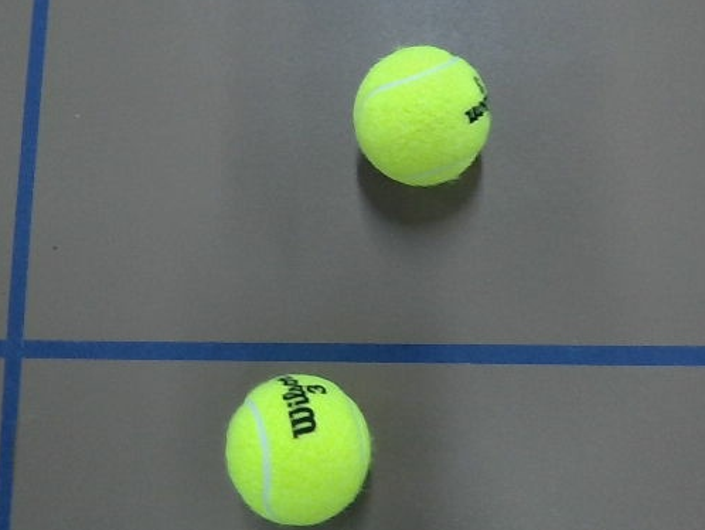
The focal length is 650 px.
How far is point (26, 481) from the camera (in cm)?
36.1
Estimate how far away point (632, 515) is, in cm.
33.1
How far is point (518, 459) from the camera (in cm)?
34.0
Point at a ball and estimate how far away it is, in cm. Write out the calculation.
Pixel: (297, 445)
Edge pixels: (297, 374), (297, 525)
Apparent span = 525 - 374 = 151 px
Physical span ≈ 6.7 cm
Depth = focal length · physical span / apparent span = 650 · 6.7 / 151 = 28.8 cm
